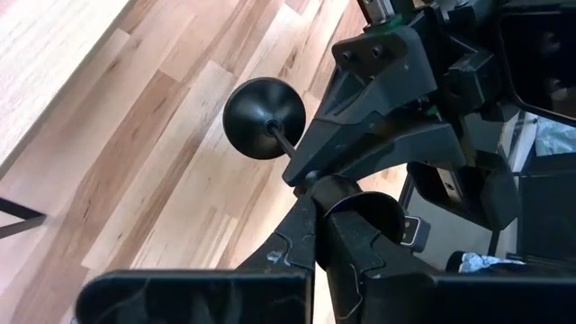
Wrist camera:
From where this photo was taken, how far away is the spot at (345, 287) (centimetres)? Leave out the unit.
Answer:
7.1
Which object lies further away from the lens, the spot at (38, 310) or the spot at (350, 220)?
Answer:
spot at (38, 310)
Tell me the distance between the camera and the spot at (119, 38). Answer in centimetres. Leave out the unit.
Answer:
34.1
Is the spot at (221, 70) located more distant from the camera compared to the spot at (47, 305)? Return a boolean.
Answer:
true
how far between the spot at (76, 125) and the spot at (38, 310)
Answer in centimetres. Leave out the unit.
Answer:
19.1
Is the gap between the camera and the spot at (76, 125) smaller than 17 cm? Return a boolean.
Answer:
false
